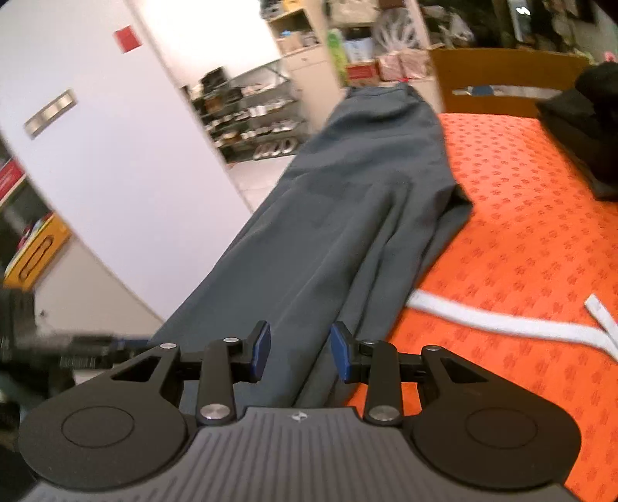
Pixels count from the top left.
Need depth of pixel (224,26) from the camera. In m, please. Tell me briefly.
Pixel (224,26) sits 2.04 metres from the camera.

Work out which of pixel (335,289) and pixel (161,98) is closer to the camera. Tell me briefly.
Of pixel (335,289) and pixel (161,98), the one in front from the camera's view is pixel (335,289).

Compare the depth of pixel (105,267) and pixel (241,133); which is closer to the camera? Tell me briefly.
In the comparison between pixel (105,267) and pixel (241,133), the closer to the camera is pixel (105,267).

